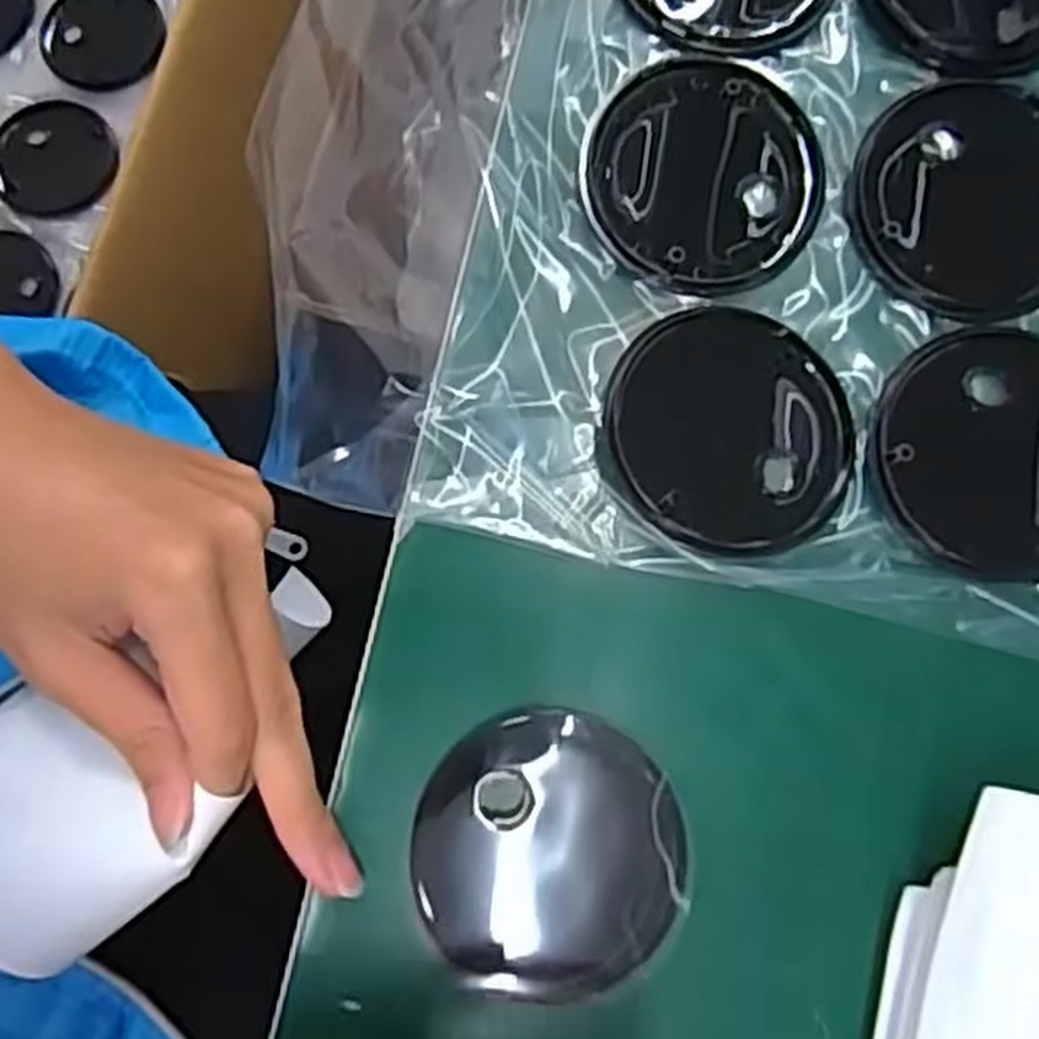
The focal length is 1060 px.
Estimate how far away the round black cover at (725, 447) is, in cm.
32.1
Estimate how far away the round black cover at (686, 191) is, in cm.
33.9
